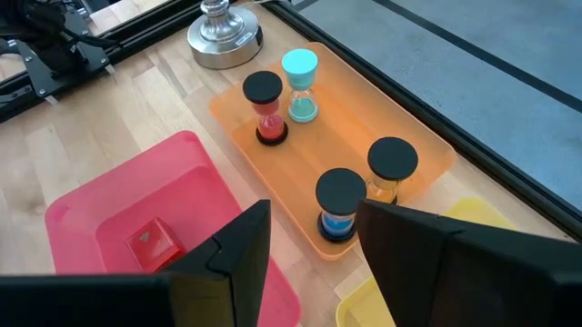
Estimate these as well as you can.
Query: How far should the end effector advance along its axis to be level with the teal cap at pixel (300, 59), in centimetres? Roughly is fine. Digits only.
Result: 29
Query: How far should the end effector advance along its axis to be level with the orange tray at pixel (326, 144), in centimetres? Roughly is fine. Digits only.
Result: 30
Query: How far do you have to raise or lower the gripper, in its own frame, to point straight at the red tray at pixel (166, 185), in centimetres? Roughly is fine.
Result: down by 11
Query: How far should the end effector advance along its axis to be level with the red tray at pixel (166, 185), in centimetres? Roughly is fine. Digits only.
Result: 27
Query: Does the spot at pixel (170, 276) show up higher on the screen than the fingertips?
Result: nope
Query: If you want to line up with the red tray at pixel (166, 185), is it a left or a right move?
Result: left
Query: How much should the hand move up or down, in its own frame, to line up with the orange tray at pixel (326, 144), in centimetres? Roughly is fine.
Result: down by 7
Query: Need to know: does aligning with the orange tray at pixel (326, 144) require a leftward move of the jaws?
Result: nope
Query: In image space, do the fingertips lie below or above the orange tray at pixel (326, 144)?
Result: below
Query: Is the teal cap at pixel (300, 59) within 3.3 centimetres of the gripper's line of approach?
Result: nope
